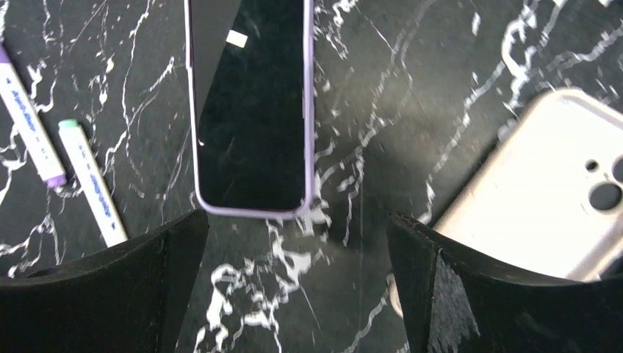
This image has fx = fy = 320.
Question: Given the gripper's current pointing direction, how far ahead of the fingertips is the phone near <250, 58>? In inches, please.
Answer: 3 inches or so.

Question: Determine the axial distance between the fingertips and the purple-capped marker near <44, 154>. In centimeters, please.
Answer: 8 centimeters in the pointing direction.

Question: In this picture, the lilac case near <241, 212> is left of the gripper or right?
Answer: My answer: left.

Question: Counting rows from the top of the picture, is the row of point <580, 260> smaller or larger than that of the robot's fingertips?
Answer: The row number is larger for point <580, 260>.

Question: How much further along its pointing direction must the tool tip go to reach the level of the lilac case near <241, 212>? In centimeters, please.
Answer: Approx. 3 centimeters.

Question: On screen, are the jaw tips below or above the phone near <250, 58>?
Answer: In the image, the jaw tips are below the phone near <250, 58>.

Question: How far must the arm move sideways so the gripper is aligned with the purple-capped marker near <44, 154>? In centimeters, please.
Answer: 18 centimeters left.

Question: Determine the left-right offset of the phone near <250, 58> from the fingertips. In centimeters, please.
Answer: Looks like 3 centimeters left.

